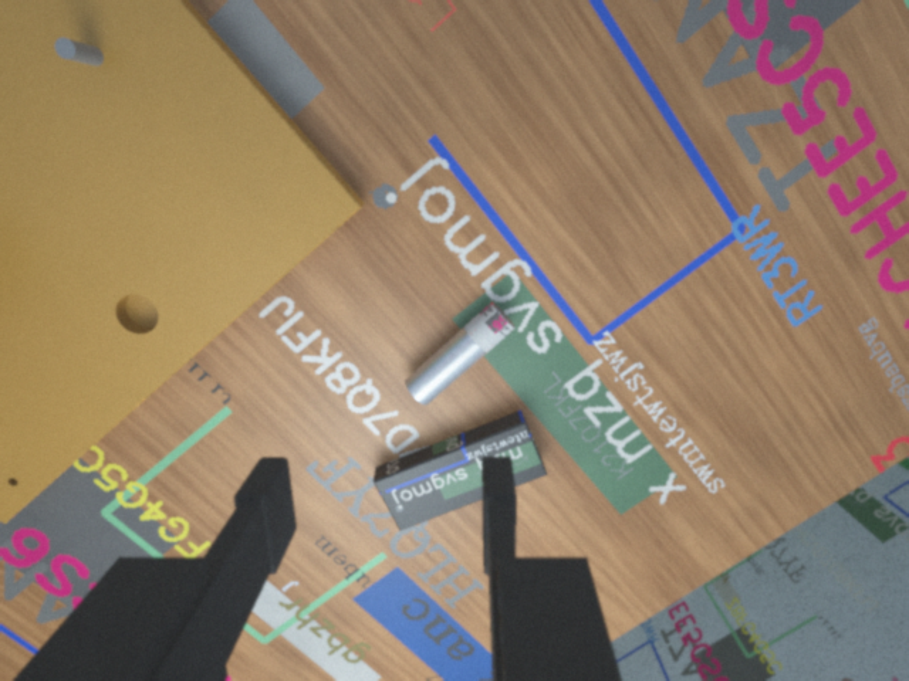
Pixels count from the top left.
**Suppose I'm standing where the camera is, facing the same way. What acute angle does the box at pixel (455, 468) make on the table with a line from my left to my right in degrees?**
23°

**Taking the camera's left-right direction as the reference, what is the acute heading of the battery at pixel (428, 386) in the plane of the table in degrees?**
43°

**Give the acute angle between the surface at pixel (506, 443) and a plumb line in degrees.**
90°

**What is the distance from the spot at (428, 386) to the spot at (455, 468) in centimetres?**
4cm

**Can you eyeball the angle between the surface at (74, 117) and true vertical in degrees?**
90°

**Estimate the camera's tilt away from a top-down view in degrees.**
19°

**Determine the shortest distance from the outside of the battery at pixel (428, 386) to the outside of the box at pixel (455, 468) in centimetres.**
2cm

